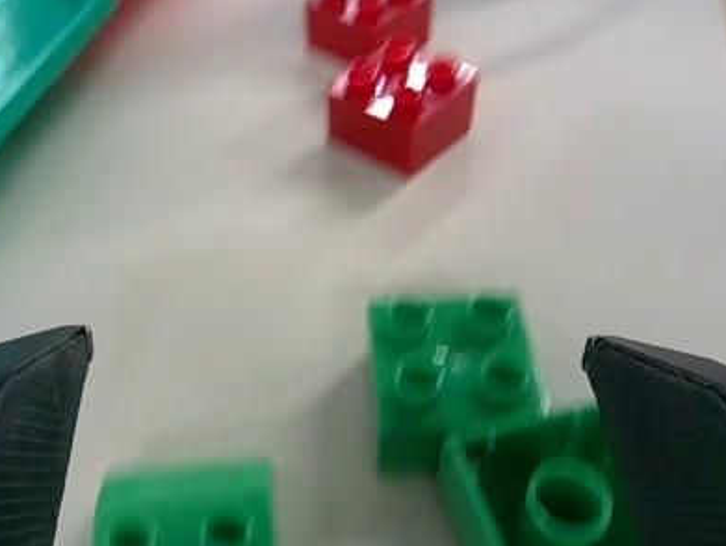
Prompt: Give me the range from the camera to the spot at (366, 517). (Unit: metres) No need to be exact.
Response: 0.13

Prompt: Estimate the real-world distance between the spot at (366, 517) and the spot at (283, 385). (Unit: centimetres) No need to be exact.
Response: 4

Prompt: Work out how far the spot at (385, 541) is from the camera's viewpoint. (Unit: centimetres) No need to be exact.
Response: 13

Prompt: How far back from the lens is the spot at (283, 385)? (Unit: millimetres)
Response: 156

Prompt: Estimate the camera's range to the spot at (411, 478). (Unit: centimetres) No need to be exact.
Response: 14

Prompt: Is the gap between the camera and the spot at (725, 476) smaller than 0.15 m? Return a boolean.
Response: true

